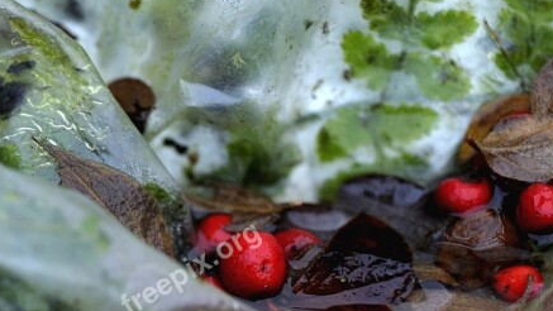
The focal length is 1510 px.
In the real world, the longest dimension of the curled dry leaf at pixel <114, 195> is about 0.026 meters.
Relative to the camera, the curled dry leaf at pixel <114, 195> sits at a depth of 0.232 meters.
